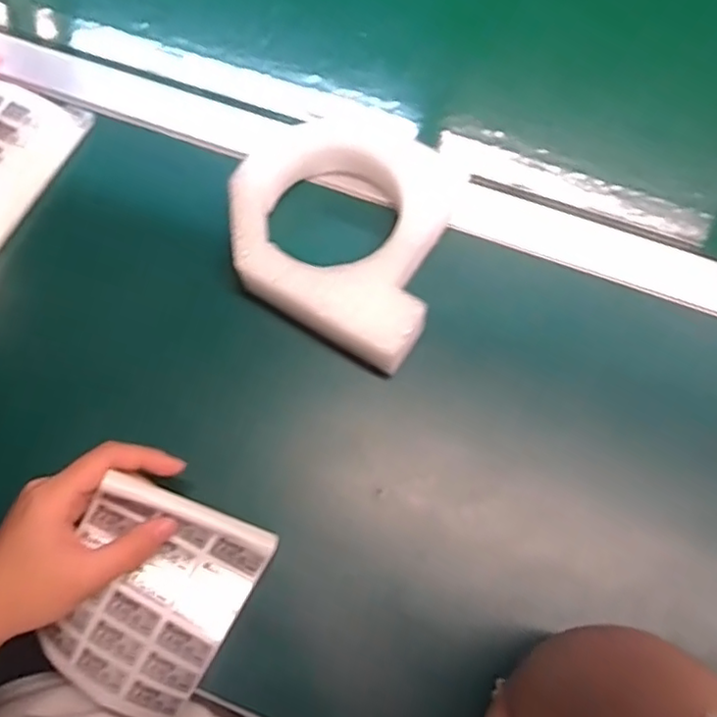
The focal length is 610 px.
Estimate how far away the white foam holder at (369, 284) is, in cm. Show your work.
Endpoints: (228, 192), (427, 309)
Physical size: about 16.6 cm
Size in the image = sqrt((427 - 228)^2 + (309 - 192)^2) = 231 px
Distance from the camera = focal length * physical size / size in the image = 610 * 16.6 / 231 = 43.8 cm
